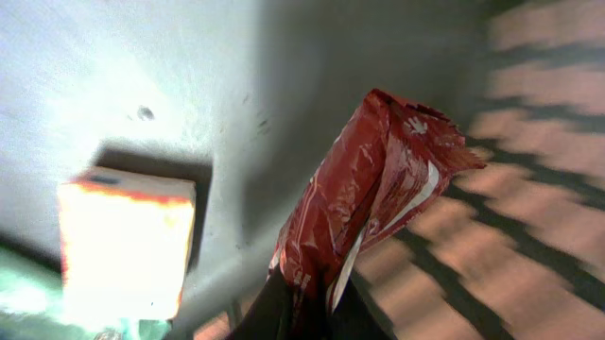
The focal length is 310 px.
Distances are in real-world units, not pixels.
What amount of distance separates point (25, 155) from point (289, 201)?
124 mm

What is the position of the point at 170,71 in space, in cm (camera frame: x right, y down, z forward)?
(-5.9, -4.4, 13.4)

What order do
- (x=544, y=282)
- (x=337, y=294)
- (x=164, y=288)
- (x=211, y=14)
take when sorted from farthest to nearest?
(x=164, y=288), (x=211, y=14), (x=544, y=282), (x=337, y=294)

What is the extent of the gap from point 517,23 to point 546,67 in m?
0.03

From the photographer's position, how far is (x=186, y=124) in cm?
14.3

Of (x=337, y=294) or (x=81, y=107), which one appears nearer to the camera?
(x=337, y=294)

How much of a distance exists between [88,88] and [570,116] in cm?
21.3

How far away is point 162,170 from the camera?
14.9 centimetres

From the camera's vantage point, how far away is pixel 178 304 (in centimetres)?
16.0

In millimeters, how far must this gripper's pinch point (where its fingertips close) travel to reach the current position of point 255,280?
101

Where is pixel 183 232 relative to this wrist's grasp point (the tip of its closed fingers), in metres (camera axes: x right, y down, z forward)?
(-0.055, -0.005, 0.046)

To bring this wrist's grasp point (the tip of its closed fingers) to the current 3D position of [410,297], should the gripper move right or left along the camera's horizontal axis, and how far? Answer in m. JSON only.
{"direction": "right", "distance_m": 0.046}

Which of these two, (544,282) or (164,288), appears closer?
(544,282)

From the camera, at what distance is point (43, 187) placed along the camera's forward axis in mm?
142

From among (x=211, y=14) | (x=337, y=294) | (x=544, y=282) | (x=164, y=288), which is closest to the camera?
(x=337, y=294)

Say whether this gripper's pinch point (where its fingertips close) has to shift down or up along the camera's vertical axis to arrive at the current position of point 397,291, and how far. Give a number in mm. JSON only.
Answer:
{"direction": "down", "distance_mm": 20}

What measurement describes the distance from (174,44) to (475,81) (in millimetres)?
152

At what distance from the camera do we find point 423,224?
150mm

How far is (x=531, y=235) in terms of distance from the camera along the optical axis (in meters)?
0.12

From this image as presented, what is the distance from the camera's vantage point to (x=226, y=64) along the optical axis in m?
0.14

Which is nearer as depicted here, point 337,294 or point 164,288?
point 337,294

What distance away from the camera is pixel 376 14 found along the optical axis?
0.14m

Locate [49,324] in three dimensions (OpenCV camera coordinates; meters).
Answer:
(-0.128, 0.077, 0.152)

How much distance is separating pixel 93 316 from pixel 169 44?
14.1 centimetres

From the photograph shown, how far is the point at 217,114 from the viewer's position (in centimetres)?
14.5

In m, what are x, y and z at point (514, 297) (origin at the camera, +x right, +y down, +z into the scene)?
(0.076, 0.046, 0.110)

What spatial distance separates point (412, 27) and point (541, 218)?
4.01 inches
